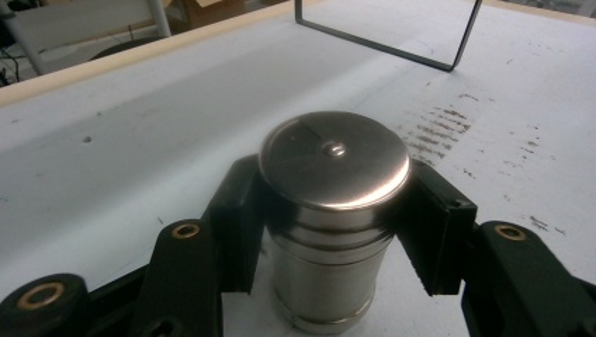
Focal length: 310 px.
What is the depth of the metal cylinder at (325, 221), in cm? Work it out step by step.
Real span ≈ 2.9 cm
Edges: (267, 207), (391, 237)
Apparent span = √((391 − 267)² + (237 − 207)²) = 128 px
Distance = focal length × real span / apparent span = 310 × 2.9 / 128 = 7.0 cm
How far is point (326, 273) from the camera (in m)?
0.072
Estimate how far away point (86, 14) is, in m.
1.314
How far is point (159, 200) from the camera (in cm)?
17.1
